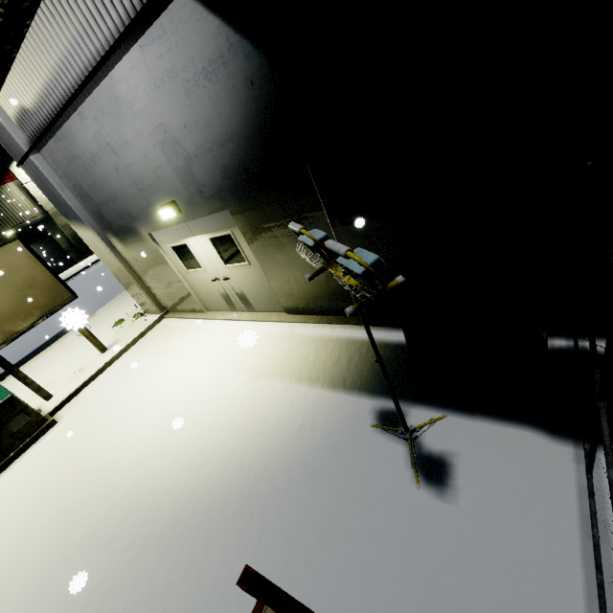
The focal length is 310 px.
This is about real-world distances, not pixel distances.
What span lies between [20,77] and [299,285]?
6621 mm

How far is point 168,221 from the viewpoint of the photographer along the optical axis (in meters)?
6.61

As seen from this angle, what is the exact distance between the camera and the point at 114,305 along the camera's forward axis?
12602 millimetres

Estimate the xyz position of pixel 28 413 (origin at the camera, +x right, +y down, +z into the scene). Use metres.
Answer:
(-6.13, 2.35, 6.76)

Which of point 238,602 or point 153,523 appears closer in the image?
point 238,602

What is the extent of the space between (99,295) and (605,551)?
63.8 ft

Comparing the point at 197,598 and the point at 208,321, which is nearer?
the point at 197,598

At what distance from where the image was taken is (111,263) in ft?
29.2

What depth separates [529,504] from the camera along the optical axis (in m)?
2.68

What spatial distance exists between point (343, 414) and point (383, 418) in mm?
553

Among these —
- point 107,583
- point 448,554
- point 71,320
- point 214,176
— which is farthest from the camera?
point 214,176

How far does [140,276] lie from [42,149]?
357cm

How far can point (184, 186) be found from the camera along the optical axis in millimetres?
5648

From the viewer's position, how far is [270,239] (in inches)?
216

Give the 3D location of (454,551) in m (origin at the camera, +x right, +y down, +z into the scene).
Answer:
(1.27, 2.09, 2.62)

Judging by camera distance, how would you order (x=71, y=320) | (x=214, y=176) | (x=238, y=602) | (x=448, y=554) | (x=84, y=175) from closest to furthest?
(x=71, y=320), (x=448, y=554), (x=238, y=602), (x=214, y=176), (x=84, y=175)

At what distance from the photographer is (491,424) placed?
331 cm

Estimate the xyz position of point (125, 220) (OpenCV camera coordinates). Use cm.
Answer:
(-436, -207, 740)

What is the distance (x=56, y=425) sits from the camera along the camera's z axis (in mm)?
7023

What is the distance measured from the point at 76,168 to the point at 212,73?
4.95m

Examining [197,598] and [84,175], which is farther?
[84,175]

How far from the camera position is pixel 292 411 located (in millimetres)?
4570

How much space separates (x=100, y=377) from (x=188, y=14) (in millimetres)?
8046
